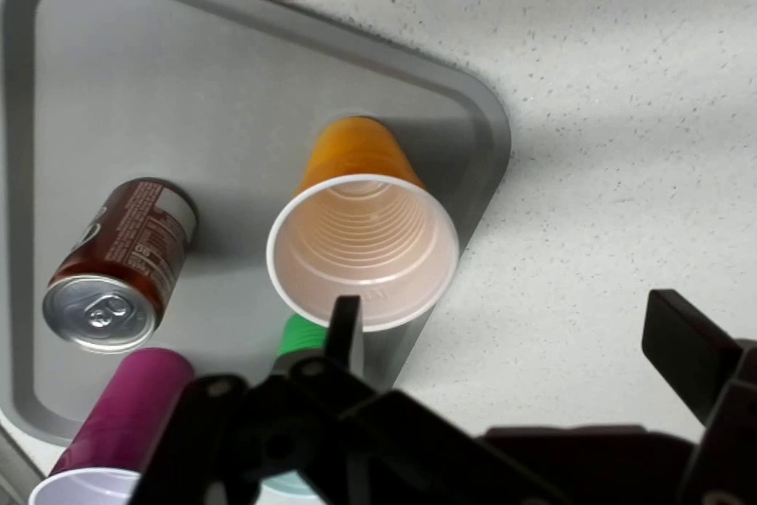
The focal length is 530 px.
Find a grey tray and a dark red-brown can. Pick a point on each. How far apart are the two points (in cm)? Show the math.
Grey tray: at (227, 58), depth ≈ 30.7 cm
Dark red-brown can: at (133, 246), depth ≈ 28.3 cm
Gap across the image ≈ 11.8 cm
Depth gap = 30.7 − 28.3 = 2.4 cm
Total distance = √(gap across the image² + depth gap²) = √(11.8² + 2.4²) = 12.0 cm
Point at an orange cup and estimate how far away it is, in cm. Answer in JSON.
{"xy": [360, 149], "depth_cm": 27.3}
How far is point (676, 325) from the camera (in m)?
0.142
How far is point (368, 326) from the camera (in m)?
0.279
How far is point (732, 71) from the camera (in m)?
0.349
